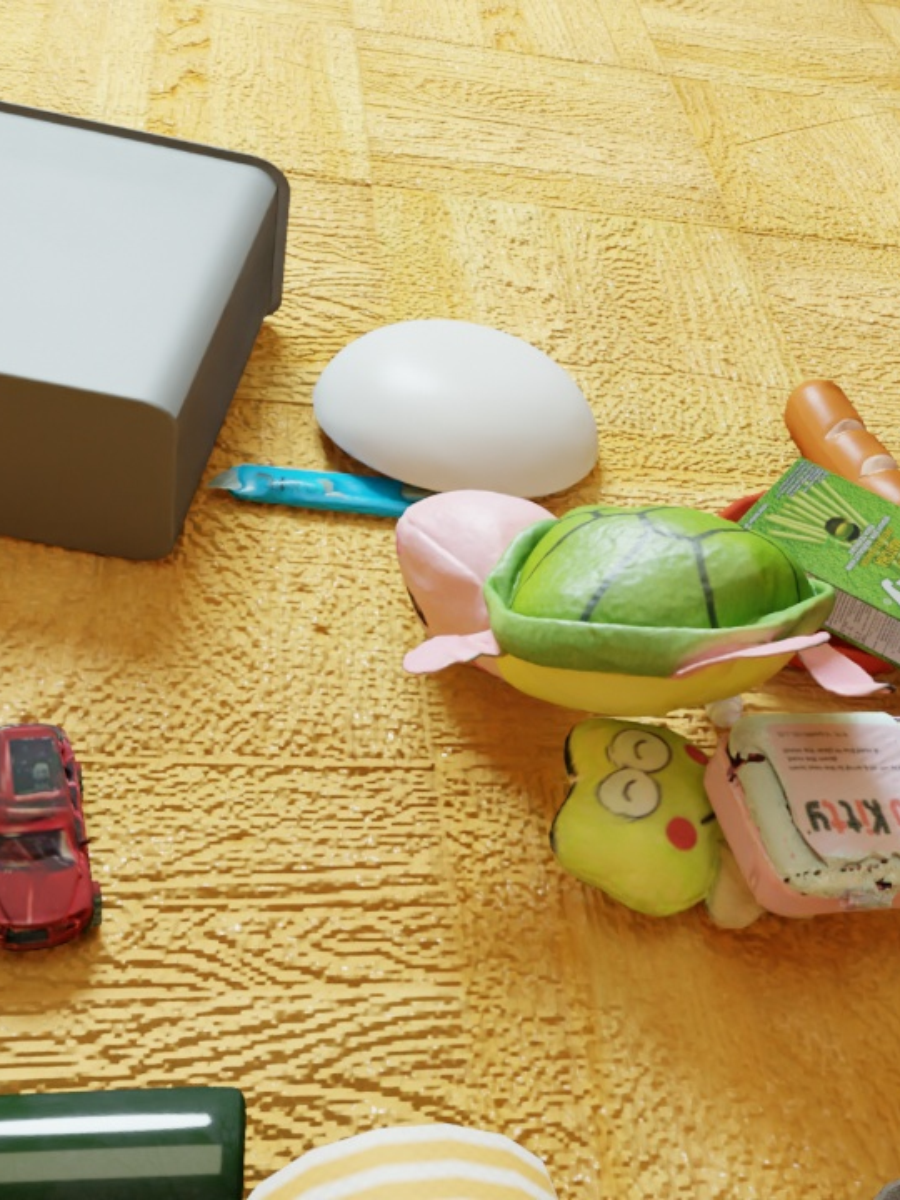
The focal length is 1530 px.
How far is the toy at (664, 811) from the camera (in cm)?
60.3
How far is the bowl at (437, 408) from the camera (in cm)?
78.3
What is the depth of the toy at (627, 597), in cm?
61.0
